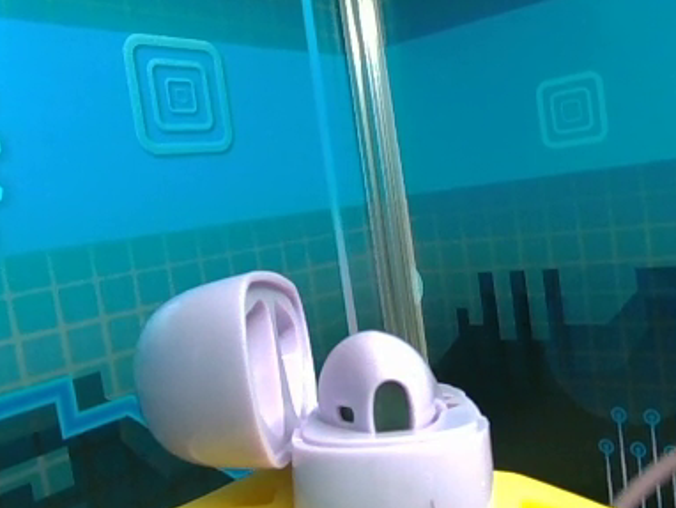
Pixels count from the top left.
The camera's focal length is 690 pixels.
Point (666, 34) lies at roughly 66 centimetres from the camera.
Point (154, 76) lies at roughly 68 centimetres from the camera.
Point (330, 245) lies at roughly 84 centimetres from the camera.
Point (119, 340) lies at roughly 63 centimetres from the camera.
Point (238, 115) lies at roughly 75 centimetres from the camera.
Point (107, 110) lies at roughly 64 centimetres from the camera.
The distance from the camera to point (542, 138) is 76 centimetres.
